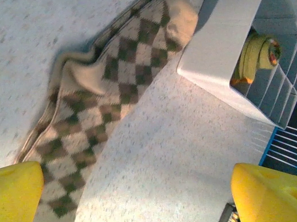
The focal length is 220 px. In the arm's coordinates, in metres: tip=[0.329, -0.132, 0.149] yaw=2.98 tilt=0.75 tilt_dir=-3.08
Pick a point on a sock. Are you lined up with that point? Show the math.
Sock: pixel (116, 104)
Spot straight below the gripper: (29, 94)
Error right in the picture ≈ 0.081 m
Error up in the picture ≈ -0.026 m
Picture right, in the arm's axes = (cos(yaw), sin(yaw)) = (cos(2.98), sin(2.98)) = (-0.987, 0.161)
Picture up, in the arm's axes = (-sin(yaw), cos(yaw)) = (-0.161, -0.987)
Move = error right × picture right + error up × picture up = 0.081 × (-0.987, 0.161) + (-0.026) × (-0.161, -0.987) = (-0.076, 0.039) m
Target = tip + move = (0.329, -0.132) + (-0.076, 0.039) = (0.253, -0.093) m
Distance to move = √((-0.076)² + 0.039²) = 0.085 m
Lined up (within 0.02 m)? 0.085 ≥ 0.02, so no
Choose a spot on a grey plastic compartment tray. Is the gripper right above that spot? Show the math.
Grey plastic compartment tray: pixel (219, 41)
Spot straight below the gripper: (29, 94)
Error right in the picture ≈ 0.210 m
Error up in the picture ≈ 0.034 m
Picture right, in the arm's axes = (cos(yaw), sin(yaw)) = (cos(2.98), sin(2.98)) = (-0.987, 0.161)
Picture up, in the arm's axes = (-sin(yaw), cos(yaw)) = (-0.161, -0.987)
Move = error right × picture right + error up × picture up = 0.210 × (-0.987, 0.161) + 0.034 × (-0.161, -0.987) = (-0.213, 0.000) m
Target = tip + move = (0.329, -0.132) + (-0.213, 0.000) = (0.116, -0.132) m
Distance to move = √((-0.213)² + 0.000²) = 0.213 m
Lined up (within 0.02 m)? 0.213 ≥ 0.02, so no
